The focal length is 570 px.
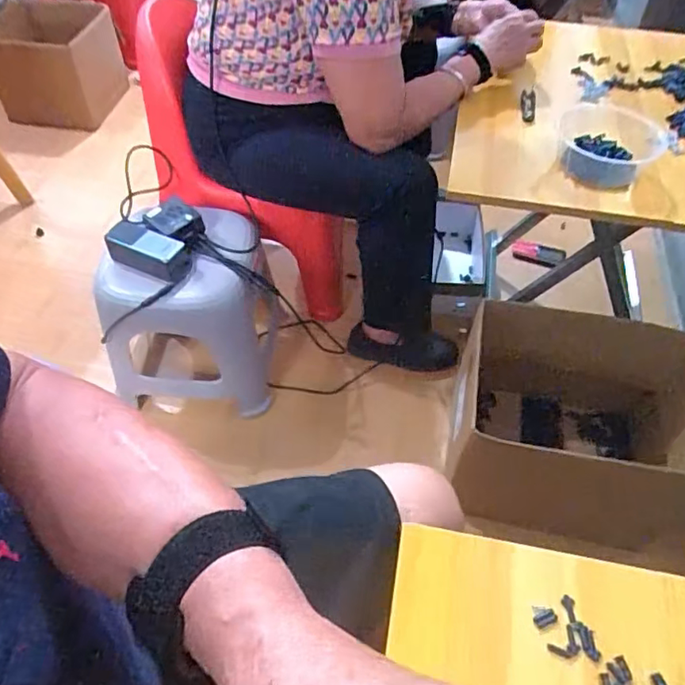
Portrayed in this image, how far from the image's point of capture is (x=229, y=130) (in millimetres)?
1101

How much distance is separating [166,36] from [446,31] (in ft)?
1.856

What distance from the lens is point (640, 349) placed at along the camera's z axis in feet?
3.263

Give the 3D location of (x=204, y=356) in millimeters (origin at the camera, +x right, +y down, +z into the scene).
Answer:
(-317, 32, 1301)

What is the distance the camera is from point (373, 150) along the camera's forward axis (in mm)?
984

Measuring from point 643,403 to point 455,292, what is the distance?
44.9 centimetres

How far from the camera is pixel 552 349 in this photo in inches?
41.88

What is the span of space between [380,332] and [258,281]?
331 mm

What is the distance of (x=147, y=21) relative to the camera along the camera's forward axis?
111.1cm

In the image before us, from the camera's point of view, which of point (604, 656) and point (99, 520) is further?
point (604, 656)

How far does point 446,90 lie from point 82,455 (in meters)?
0.878

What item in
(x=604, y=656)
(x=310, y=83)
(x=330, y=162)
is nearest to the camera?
(x=604, y=656)

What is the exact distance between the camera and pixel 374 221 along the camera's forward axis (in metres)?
1.182

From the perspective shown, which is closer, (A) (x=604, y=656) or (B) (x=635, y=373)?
(A) (x=604, y=656)

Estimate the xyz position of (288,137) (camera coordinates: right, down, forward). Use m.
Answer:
(-0.100, -0.382, 1.060)

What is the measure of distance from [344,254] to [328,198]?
14.8 centimetres

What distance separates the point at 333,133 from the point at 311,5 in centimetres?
20.4

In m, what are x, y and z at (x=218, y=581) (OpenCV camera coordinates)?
(-0.047, 0.091, 0.217)

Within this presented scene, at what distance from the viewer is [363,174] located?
1.077 meters

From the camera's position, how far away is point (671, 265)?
1.330 meters

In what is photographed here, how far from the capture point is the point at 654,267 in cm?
135.5

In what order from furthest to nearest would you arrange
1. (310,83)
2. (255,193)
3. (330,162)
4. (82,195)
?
(82,195) → (255,193) → (330,162) → (310,83)
